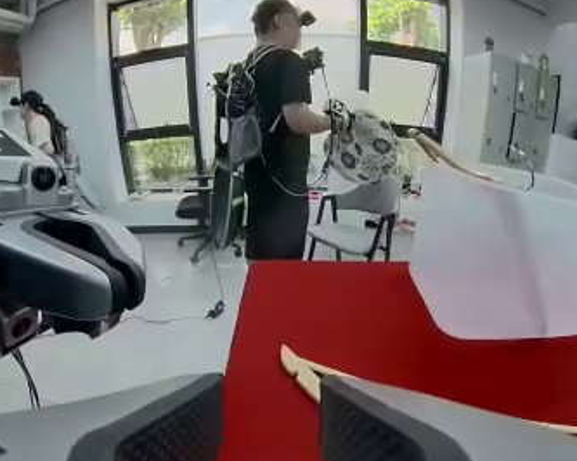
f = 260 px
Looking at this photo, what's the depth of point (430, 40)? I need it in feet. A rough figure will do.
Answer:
8 ft
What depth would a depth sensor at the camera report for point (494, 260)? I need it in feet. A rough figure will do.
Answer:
1 ft
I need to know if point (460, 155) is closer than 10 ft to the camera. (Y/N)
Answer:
Y
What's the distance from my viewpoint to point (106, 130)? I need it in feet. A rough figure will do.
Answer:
8 ft
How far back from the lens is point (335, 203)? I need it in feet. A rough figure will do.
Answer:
6 ft
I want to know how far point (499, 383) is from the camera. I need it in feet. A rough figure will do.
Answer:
1 ft
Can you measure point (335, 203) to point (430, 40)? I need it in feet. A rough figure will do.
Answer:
8 ft
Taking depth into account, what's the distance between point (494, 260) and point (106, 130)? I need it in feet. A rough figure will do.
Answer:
11 ft
